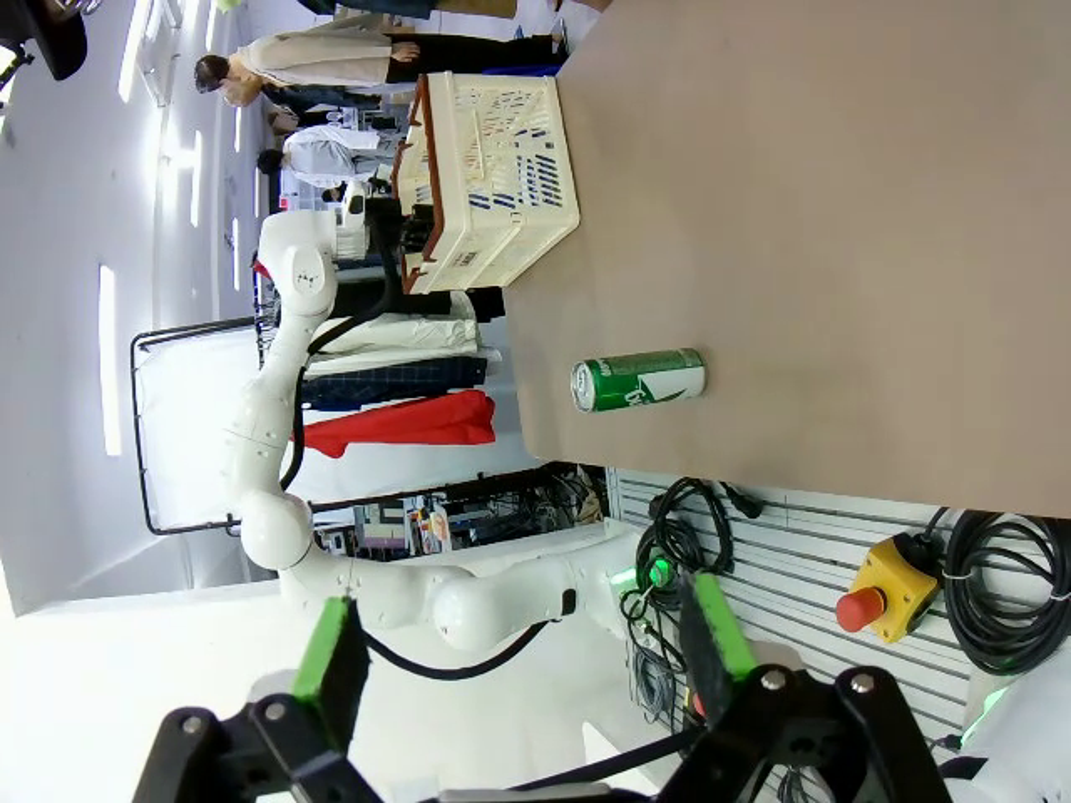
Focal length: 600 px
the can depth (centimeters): 57
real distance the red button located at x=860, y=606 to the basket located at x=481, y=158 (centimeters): 71
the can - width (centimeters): 5
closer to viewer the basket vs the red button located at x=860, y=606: red button
